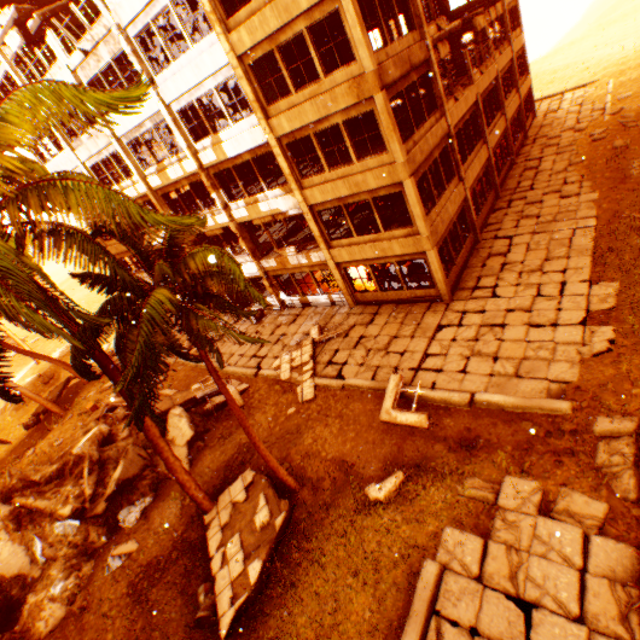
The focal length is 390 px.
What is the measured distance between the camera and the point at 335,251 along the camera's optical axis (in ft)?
58.6

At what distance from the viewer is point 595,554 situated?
7.25 m

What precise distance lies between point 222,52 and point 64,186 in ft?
34.0

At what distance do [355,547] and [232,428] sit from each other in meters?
7.93

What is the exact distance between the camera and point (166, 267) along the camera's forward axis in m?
7.81

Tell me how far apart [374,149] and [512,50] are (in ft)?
55.1

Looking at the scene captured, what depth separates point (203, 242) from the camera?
3129 centimetres

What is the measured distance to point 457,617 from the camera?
24.4 feet

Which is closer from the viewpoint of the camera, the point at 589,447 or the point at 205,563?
the point at 589,447

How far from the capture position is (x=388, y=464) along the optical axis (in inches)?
468

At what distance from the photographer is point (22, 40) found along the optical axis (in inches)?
762

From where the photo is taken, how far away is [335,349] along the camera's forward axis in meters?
17.4

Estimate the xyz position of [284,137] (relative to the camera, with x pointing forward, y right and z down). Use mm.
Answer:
(15309, -1427, -7372)

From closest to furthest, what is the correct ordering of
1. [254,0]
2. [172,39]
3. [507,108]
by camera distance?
[254,0], [172,39], [507,108]

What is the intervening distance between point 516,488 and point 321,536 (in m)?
5.05

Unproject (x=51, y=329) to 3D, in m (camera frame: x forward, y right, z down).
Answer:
(5.81, -3.96, 0.12)

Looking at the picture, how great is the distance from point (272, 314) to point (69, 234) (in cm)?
1574

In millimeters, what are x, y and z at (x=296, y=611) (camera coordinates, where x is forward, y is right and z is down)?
(9074, -530, 6631)

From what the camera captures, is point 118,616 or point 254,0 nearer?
point 118,616

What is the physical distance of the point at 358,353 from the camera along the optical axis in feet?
53.7

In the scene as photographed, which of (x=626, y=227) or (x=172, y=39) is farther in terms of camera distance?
(x=172, y=39)

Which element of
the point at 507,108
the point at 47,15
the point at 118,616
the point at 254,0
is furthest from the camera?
the point at 507,108

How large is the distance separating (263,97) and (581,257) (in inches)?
550
